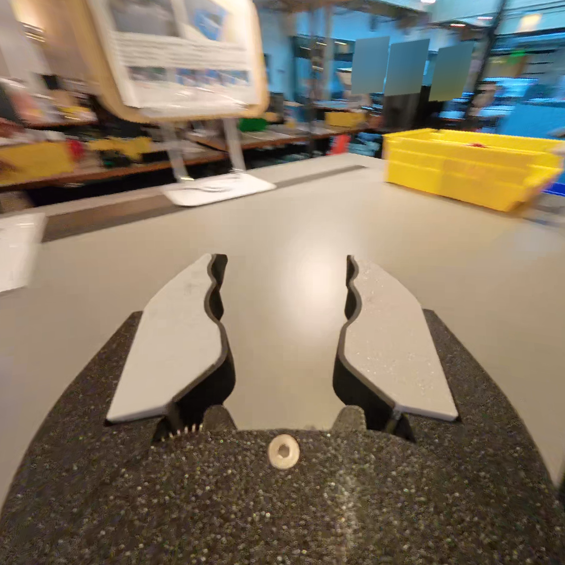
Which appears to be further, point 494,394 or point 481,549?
point 494,394

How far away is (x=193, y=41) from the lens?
0.505 meters

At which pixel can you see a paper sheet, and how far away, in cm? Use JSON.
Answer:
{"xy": [2, 253], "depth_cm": 38.4}

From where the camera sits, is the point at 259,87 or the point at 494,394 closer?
the point at 494,394

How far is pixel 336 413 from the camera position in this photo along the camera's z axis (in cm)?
19.5

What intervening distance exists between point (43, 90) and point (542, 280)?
616.2cm

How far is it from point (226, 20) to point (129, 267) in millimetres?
556

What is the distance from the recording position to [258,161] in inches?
76.26

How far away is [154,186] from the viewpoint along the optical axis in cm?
164.3

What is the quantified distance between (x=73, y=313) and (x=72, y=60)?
726.1cm

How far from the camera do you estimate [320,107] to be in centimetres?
448.9

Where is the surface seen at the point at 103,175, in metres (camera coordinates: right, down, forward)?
(-0.975, -0.589, 1.410)

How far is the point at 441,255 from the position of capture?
0.368 metres

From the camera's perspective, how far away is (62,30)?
466.3 centimetres

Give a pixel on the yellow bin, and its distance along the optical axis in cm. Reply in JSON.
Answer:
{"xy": [462, 166], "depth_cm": 49.8}

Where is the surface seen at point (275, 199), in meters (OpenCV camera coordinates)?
(-0.016, -0.183, 0.560)

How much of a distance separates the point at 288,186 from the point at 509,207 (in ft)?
1.466

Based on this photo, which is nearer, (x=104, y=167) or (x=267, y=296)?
(x=267, y=296)

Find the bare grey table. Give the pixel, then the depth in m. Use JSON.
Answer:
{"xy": [311, 220], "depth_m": 0.471}

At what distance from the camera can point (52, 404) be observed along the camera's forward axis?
0.668 feet
